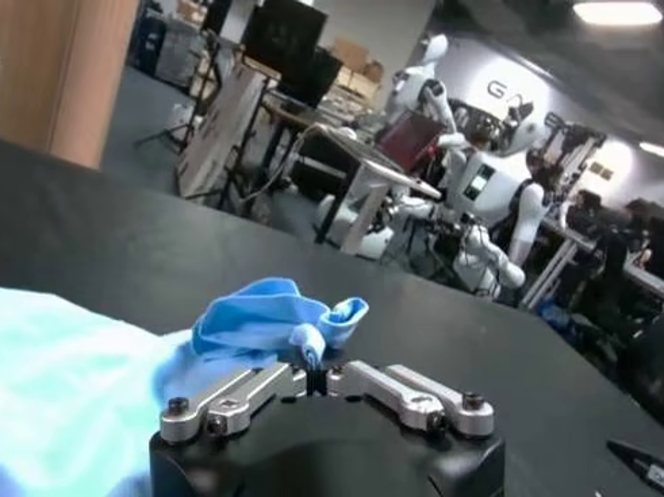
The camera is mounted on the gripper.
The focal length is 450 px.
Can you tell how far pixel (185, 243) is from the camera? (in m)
Roughly 0.492 metres.

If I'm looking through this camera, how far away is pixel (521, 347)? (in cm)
Roughly 70.2 centimetres.

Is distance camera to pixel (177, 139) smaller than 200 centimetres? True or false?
False.

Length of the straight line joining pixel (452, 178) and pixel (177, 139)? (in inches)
Roughly 93.7 inches.

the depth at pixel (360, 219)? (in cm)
Roughly 196.2 centimetres.

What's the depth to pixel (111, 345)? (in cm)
Roughly 27.8 centimetres.

